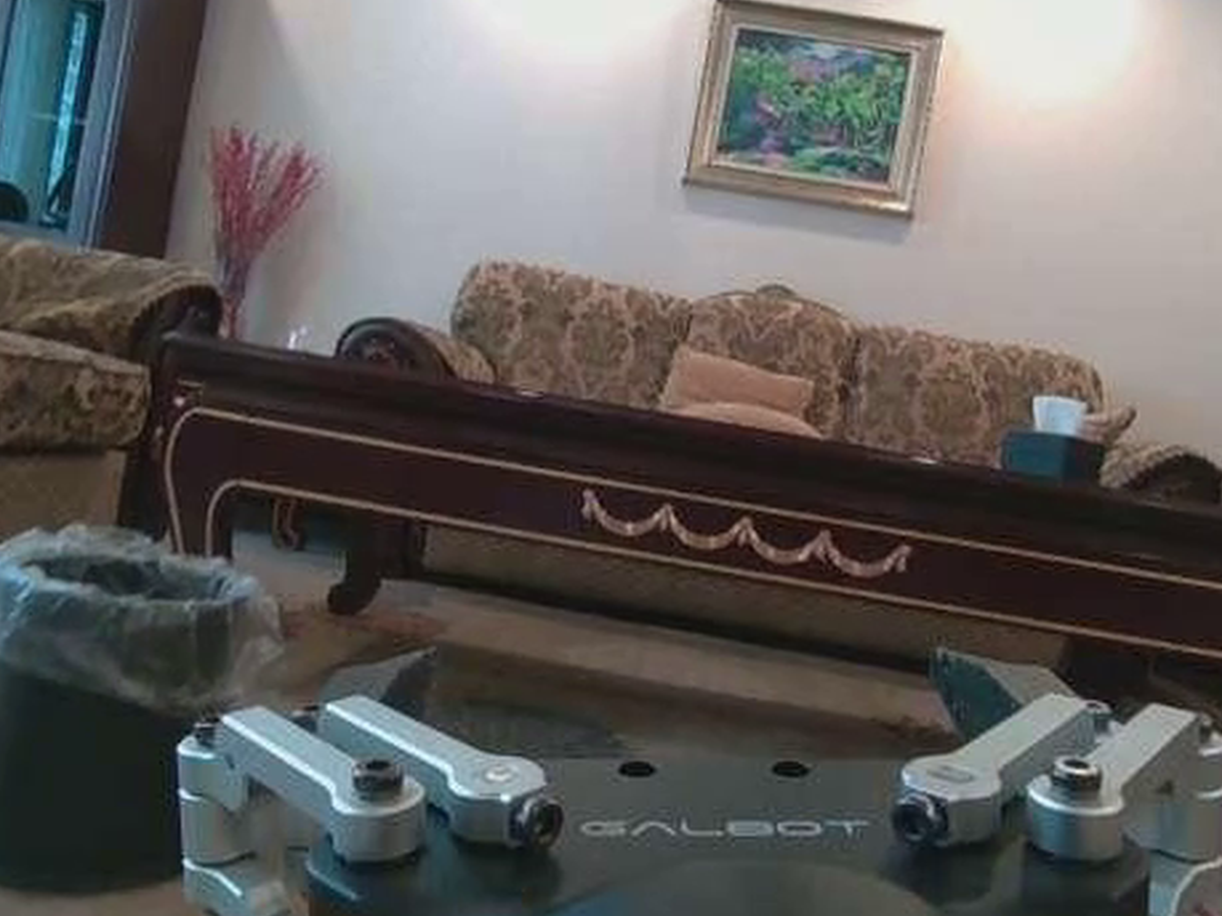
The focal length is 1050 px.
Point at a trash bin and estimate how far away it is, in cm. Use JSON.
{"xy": [121, 637], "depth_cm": 90.3}
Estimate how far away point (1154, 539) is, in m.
1.412
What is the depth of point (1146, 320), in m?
3.504
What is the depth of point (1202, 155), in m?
3.510
